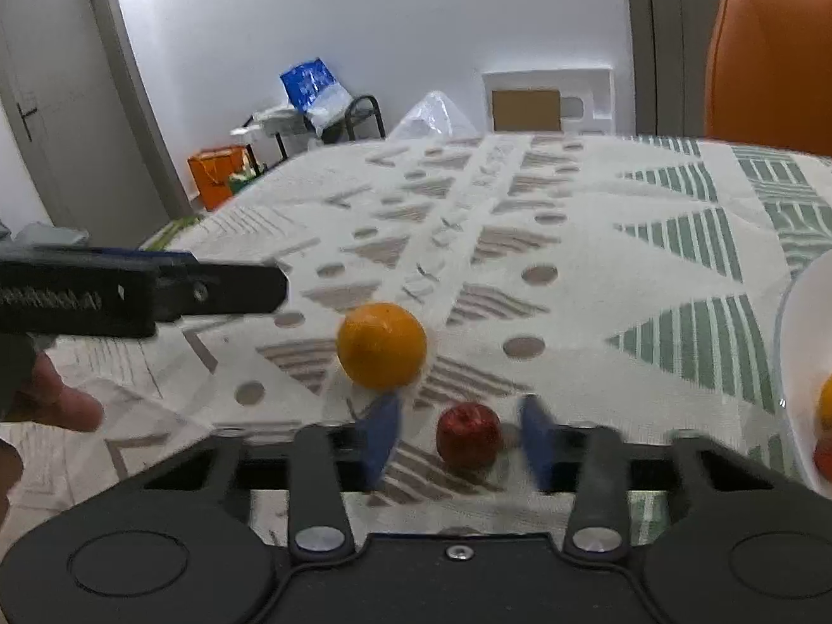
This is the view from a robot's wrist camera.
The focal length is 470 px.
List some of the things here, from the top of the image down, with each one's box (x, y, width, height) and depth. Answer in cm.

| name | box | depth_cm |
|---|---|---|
| blue plastic bag | [280, 59, 72, 74] | 168.4 |
| white plastic bag | [307, 83, 45, 51] | 170.1 |
| brown cardboard box | [492, 89, 69, 43] | 155.9 |
| white plastic bag | [387, 90, 92, 50] | 153.3 |
| orange fruit | [337, 303, 90, 87] | 19.0 |

